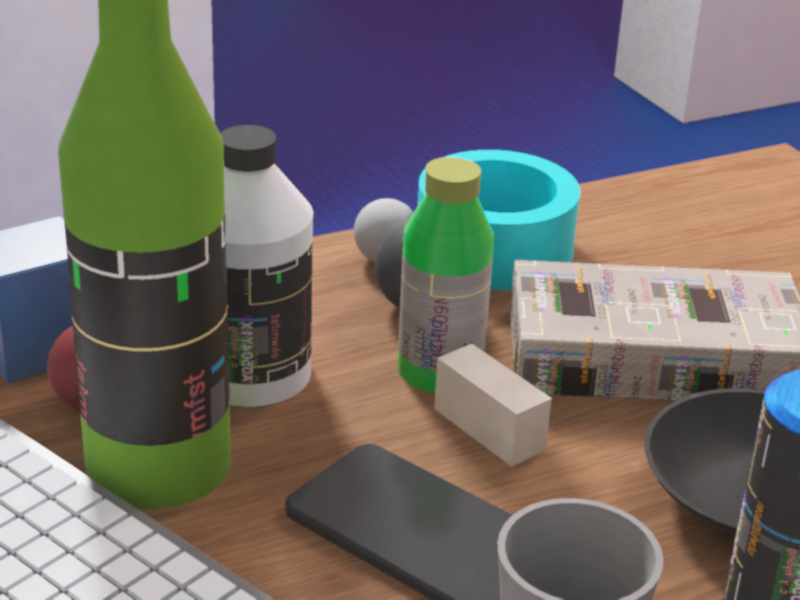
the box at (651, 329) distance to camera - 862mm
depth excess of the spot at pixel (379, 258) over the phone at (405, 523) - 164mm
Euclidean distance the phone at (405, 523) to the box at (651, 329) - 202mm
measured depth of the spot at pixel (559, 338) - 850mm
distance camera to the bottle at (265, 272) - 803mm
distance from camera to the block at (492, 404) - 806mm
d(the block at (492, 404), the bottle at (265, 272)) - 140mm
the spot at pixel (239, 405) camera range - 847mm
